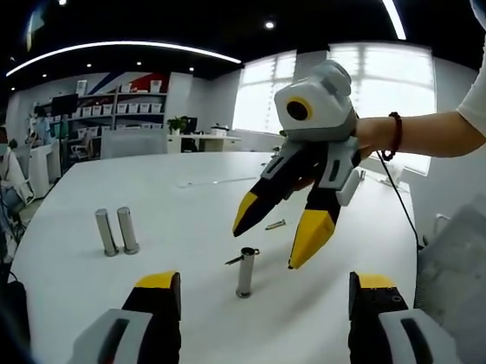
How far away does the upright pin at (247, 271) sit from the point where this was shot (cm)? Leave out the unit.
16.6
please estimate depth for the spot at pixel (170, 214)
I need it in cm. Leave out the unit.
34.2
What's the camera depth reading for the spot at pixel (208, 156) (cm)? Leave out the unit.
103.3
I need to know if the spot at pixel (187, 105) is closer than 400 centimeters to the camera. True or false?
False
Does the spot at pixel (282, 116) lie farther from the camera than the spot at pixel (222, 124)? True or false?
False
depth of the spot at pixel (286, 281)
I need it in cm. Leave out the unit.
20.4
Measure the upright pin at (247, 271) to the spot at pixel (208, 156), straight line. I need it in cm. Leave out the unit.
92.0
